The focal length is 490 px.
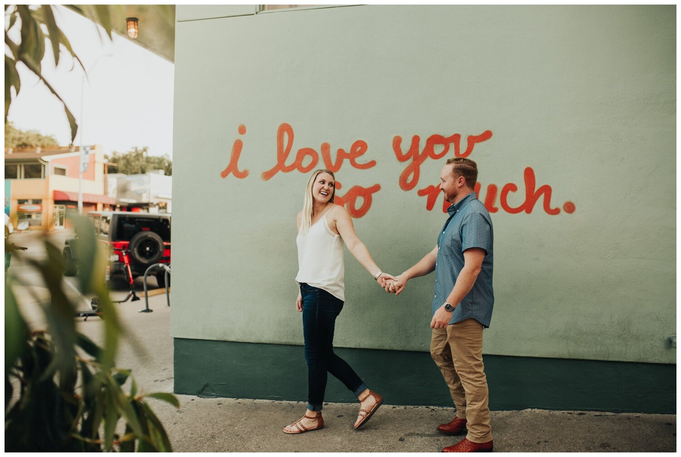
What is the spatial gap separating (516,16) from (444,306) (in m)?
2.24

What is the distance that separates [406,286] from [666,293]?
1.81 metres

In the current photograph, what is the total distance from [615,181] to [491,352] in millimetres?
1512

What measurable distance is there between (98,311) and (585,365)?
142 inches

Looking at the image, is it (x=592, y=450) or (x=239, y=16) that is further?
(x=239, y=16)

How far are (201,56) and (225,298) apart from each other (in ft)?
6.45

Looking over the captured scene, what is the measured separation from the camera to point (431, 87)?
368cm

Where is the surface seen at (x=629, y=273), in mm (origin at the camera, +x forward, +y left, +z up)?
(3496, -2056, -323)

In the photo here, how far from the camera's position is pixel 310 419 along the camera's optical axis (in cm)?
335

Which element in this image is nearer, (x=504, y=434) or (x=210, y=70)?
(x=504, y=434)

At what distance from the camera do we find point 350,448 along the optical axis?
3.13m

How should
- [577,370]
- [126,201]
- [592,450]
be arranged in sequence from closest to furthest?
[592,450] → [577,370] → [126,201]

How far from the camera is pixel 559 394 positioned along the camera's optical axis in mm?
3572

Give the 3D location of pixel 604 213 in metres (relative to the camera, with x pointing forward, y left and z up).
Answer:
(3.51, -1.89, 0.11)

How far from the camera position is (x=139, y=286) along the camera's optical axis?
37.3 feet

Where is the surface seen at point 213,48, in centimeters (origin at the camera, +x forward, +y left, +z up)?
(397, 103, 146)

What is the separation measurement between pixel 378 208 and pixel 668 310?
2.16 m

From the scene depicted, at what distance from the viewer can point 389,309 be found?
376cm

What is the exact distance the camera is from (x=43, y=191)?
0.78 m

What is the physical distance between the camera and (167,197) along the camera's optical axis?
30.9 meters

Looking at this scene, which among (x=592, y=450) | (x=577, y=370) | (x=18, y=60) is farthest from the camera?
(x=577, y=370)

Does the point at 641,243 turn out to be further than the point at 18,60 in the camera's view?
Yes

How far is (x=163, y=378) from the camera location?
464 cm
